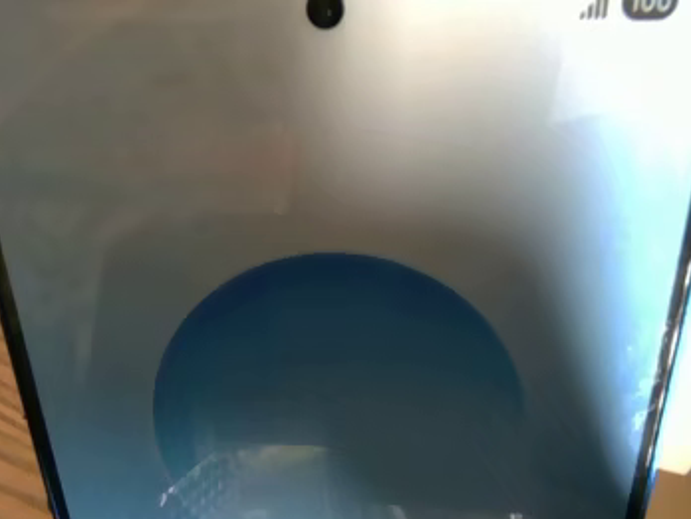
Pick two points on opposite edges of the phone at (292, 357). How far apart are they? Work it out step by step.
Actual size ≈ 7.5 cm
Edges: (12, 357), (672, 357)
Size in pixels = 672 − 12 = 660 px
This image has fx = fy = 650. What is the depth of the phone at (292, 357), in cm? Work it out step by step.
Distance from the camera = focal length × actual size ÷ size in pixels = 650 × 7.5 ÷ 660 = 7.4 cm
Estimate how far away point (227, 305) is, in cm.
7.2
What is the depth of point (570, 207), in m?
0.066
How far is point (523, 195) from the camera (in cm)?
6.6
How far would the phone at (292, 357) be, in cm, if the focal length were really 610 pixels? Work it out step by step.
Distance from the camera = focal length × actual size ÷ size in pixels = 610 × 7.5 ÷ 660 = 6.9 cm
